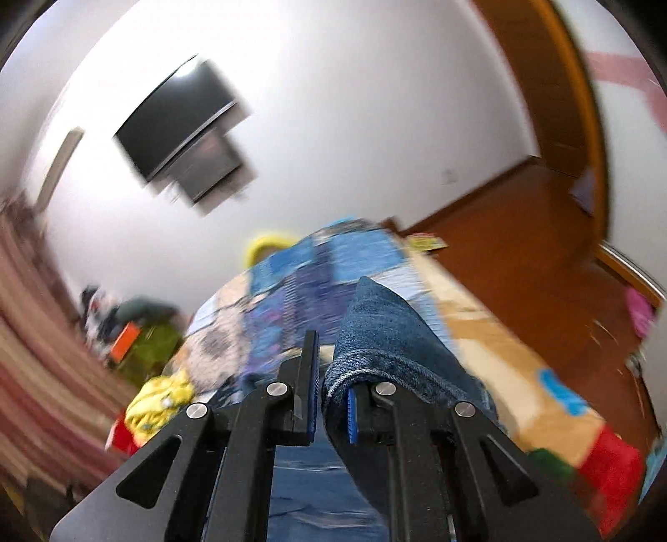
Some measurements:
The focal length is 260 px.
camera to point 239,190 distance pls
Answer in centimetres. 139.2 cm
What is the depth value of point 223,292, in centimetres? 88.2 cm
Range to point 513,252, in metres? 1.052 m
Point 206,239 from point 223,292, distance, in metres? 0.795 m
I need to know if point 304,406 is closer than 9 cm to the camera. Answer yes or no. yes
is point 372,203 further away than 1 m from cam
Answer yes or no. yes
